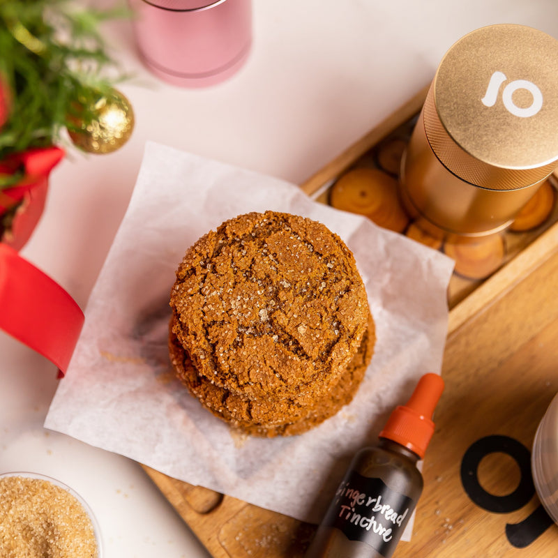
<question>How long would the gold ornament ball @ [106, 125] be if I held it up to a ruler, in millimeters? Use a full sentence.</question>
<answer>In the real world, the longest dimension of the gold ornament ball @ [106, 125] is about 29 mm.</answer>
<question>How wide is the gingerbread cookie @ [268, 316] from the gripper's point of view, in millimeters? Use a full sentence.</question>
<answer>From the image, the width of the gingerbread cookie @ [268, 316] is estimated at 73 mm.</answer>
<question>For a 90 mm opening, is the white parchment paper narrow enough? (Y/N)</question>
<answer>N</answer>
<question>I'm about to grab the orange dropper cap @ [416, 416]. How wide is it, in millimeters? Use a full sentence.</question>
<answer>Width-wise, the orange dropper cap @ [416, 416] comes in at 16 mm.</answer>
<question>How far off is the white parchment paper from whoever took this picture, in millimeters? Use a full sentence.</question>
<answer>Measured from the camera, the white parchment paper is 383 mm away.</answer>
